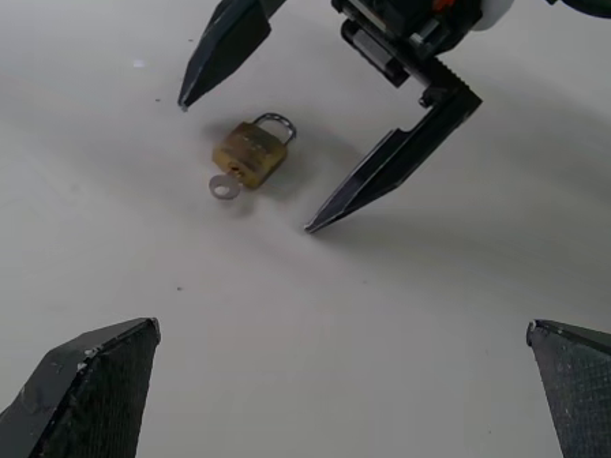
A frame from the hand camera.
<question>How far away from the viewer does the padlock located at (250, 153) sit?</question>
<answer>Approximately 22.1 centimeters.</answer>
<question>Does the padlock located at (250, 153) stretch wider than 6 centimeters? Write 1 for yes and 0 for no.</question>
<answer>0</answer>
